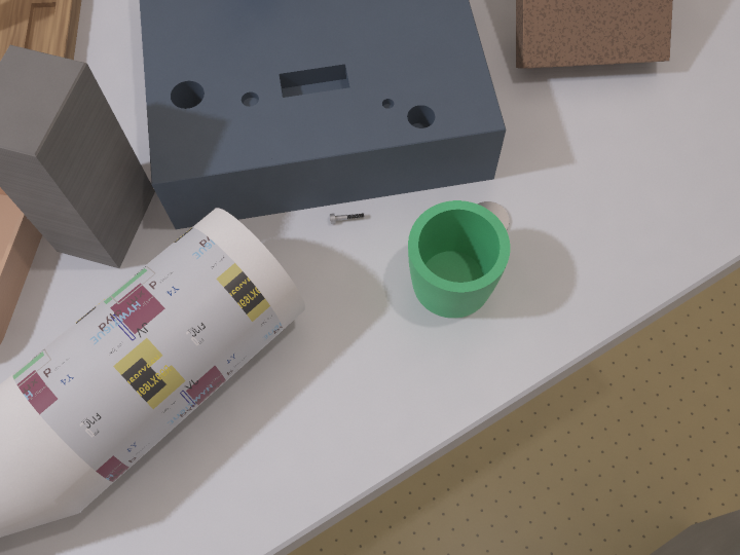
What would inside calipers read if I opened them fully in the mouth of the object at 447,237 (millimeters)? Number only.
39

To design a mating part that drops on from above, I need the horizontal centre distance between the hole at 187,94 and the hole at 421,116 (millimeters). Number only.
121

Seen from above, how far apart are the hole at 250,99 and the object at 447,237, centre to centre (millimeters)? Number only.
133

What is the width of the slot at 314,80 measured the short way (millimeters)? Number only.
15

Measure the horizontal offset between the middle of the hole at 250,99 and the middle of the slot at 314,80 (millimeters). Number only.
35

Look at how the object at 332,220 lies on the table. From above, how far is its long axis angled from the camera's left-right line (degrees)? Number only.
7

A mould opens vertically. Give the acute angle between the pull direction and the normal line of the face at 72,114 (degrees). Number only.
90

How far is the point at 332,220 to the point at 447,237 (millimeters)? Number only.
64

